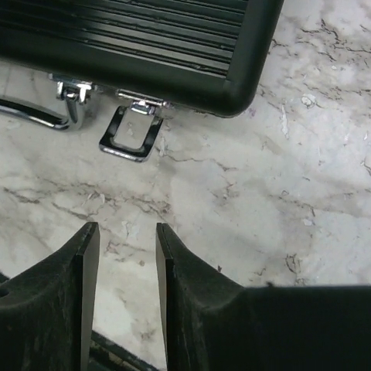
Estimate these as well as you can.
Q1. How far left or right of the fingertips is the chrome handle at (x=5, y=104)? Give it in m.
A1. I'd say 0.088 m to the left.

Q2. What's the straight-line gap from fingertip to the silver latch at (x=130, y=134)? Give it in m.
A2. I estimate 0.091 m.

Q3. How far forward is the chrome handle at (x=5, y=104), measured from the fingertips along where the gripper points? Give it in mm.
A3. Something like 110 mm.

